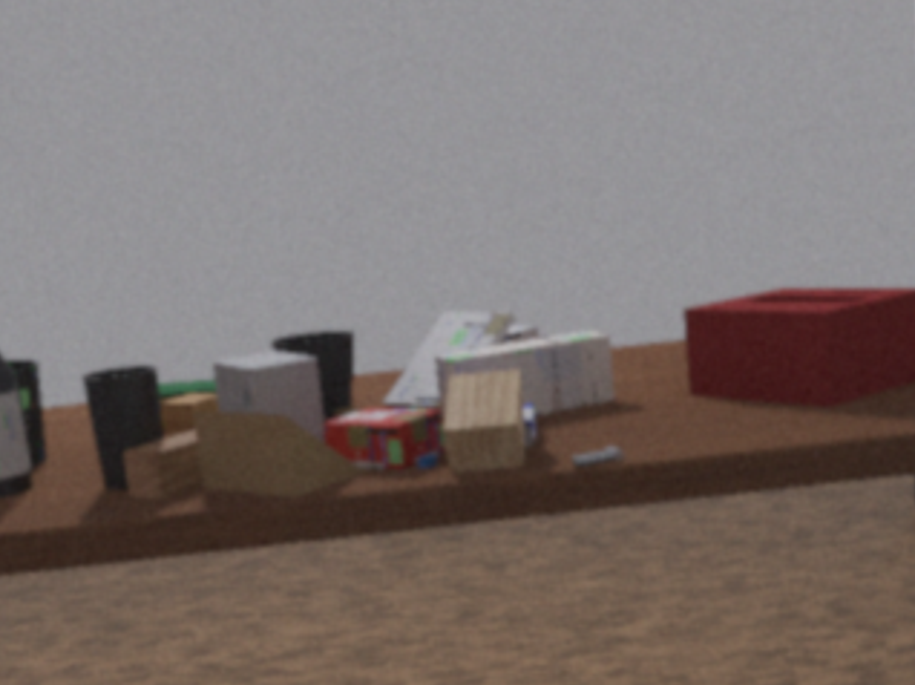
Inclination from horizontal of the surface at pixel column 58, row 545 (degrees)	89
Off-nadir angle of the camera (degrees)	83
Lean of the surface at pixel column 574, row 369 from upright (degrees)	0
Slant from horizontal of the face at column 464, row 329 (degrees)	37
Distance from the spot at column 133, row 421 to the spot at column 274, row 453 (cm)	13
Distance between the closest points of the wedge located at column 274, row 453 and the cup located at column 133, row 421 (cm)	5
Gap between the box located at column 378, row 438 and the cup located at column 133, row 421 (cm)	12
